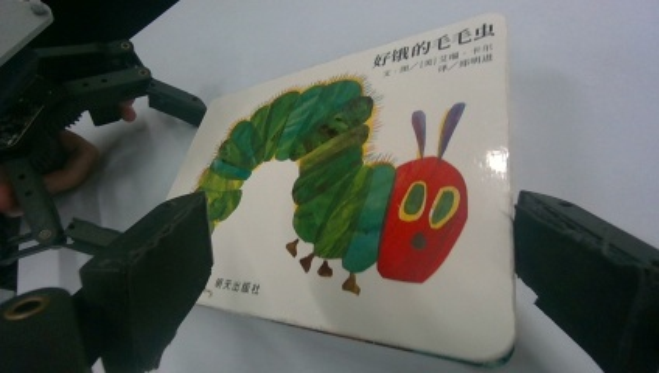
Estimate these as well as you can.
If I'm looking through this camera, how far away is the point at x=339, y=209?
118 mm
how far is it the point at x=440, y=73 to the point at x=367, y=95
33 mm
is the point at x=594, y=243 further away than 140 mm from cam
No
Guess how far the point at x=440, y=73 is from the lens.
123 mm
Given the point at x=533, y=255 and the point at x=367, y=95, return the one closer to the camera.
The point at x=533, y=255
